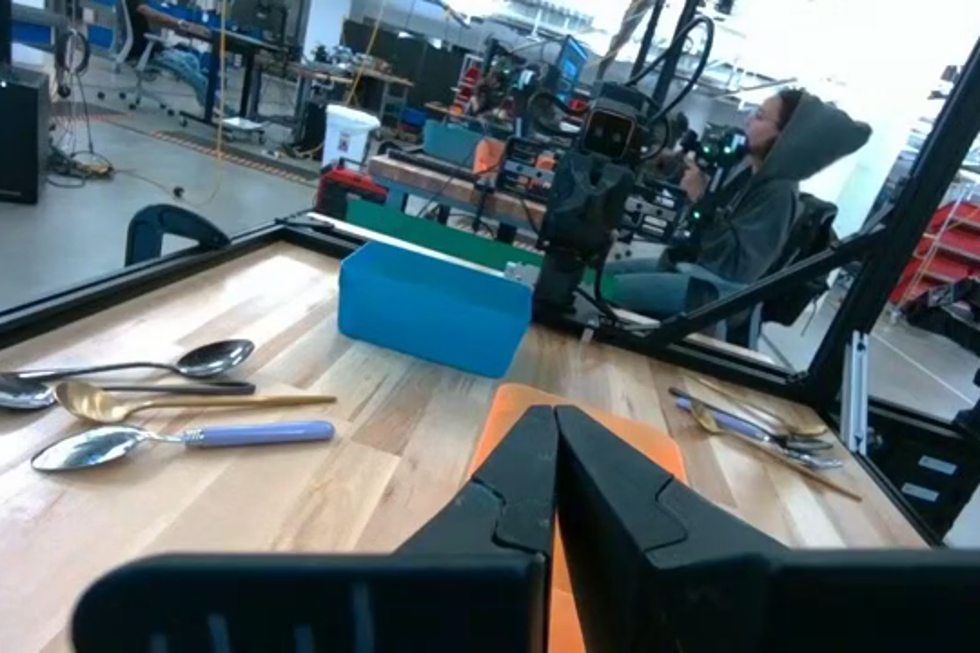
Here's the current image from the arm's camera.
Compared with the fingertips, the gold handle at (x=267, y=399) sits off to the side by 180 mm left.
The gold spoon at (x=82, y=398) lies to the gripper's left.
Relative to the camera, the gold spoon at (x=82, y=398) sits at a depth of 346 mm.
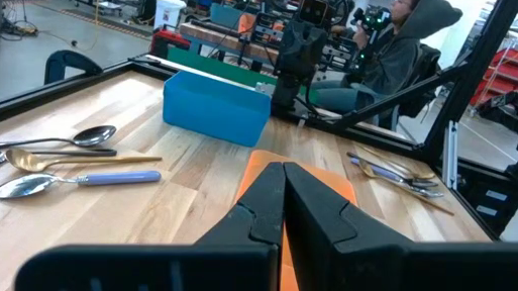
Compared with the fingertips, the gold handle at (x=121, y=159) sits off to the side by 182 mm left.
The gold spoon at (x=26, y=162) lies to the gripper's left.
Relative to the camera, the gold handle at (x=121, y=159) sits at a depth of 420 mm.
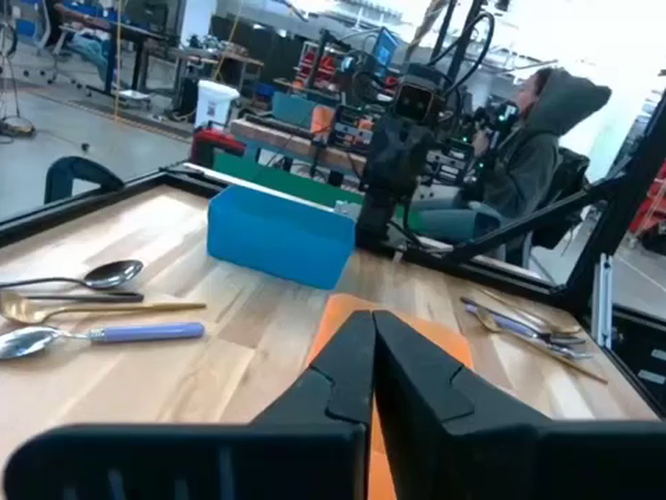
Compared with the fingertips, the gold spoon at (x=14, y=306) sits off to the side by 260 mm left.
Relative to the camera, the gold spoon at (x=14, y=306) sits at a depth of 348 mm.
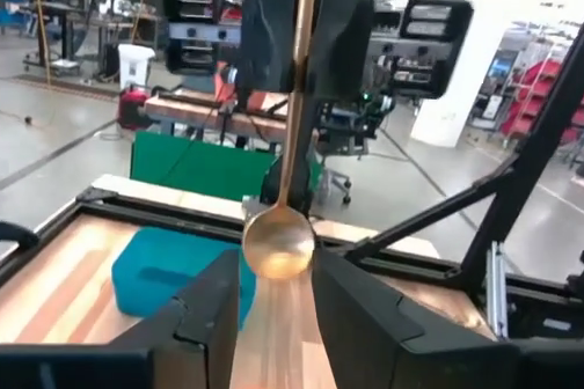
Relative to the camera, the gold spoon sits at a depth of 197 mm.
